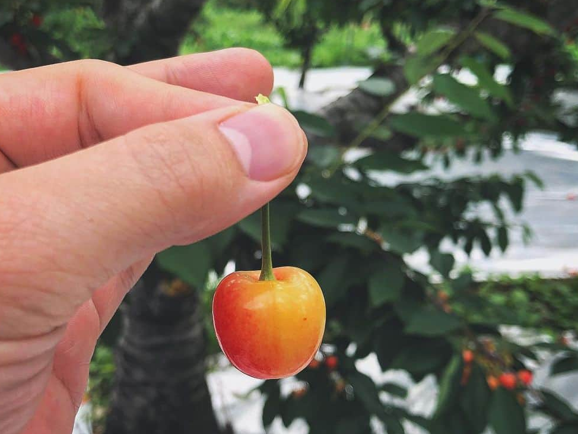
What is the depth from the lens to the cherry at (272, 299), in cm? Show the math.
Edges: (268, 203), (268, 380)
Actual span across the view ≈ 3.4 cm
Span in the image = 380 - 203 = 177 px
Focal length ≈ 580 px
Distance from the camera = focal length * actual span / span in the image = 580 * 3.4 / 177 = 11.1 cm
